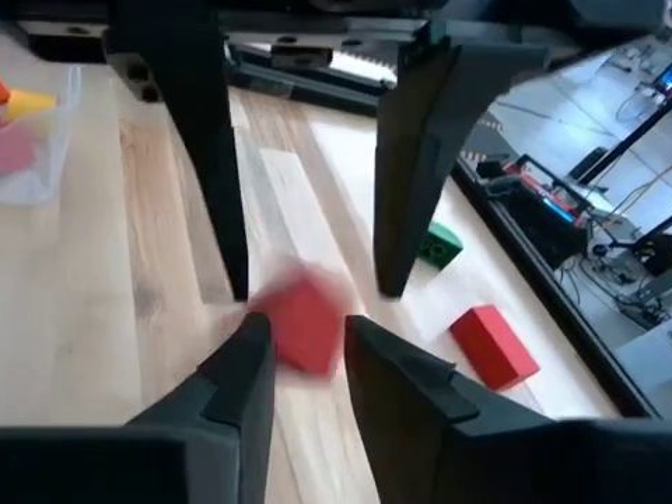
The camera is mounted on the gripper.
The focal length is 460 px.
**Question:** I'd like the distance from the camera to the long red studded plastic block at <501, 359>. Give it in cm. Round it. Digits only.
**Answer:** 34

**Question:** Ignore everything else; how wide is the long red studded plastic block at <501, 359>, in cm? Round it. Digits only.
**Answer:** 4

